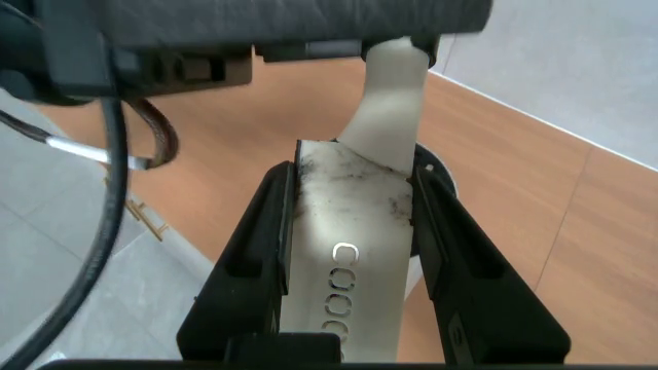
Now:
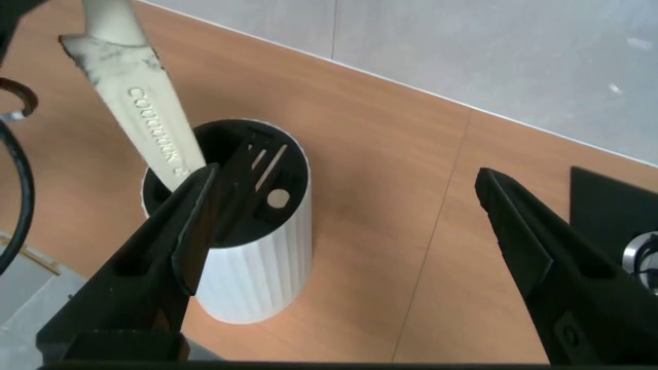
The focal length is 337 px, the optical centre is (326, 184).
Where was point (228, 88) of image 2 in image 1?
[335, 92]
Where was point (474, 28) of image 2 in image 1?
[619, 60]
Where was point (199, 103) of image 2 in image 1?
[307, 103]
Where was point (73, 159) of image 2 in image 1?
[194, 141]
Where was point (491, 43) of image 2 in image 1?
[638, 78]
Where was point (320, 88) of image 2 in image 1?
[426, 103]
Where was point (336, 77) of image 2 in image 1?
[445, 93]
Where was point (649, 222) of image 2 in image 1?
out of view
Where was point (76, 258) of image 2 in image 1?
[194, 233]
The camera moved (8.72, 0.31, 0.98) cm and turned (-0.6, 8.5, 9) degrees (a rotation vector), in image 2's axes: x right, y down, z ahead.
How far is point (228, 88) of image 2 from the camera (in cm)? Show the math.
Match in image 1: (335, 92)
Lens distortion: small
With the camera's turn undone = (335, 92) rotated by (0.6, -8.5, -9) degrees = (270, 91)
Parallax in x = 270 − 228 = 42 px
Pixels from centre = 270 − 326 = -56 px
Depth = (focal length × move right − pixels from centre × move ahead) / parallax = (337 × 8.72 − (-56) × 0.98) / 42 = (2938.64 − (-54.88)) / 42 = 2993.52 / 42 = 71.3 cm
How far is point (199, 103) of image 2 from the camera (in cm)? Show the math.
Match in image 1: (307, 103)
Lens distortion: small
With the camera's turn undone = (307, 103) rotated by (0.6, -8.5, -9) degrees = (243, 105)
Parallax in x = 243 − 199 = 44 px
Pixels from centre = 243 − 326 = -83 px
Depth = (focal length × move right − pixels from centre × move ahead) / parallax = (337 × 8.72 − (-83) × 0.98) / 44 = (2938.64 − (-81.34)) / 44 = 3019.98 / 44 = 68.6 cm
